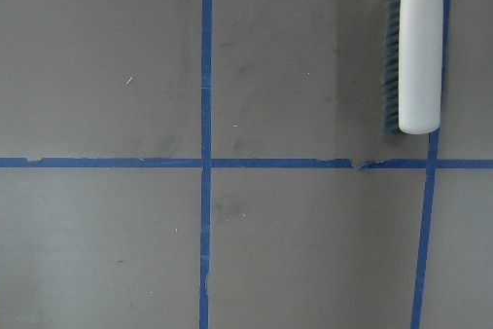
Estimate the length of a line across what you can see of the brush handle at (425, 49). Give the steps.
Physical size ≈ 3.7 cm
Opposite edges: (399, 49), (441, 49)
Apparent size = 441 − 399 = 42 px
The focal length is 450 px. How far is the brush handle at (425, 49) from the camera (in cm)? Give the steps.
Distance = focal length × physical size ÷ apparent size = 450 × 3.7 ÷ 42 = 39.6 cm
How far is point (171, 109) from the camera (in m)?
0.468
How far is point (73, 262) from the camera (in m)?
0.500
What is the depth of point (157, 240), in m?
0.494
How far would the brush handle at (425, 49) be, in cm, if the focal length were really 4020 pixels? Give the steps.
Distance = focal length × physical size ÷ apparent size = 4020 × 3.7 ÷ 42 = 354.1 cm
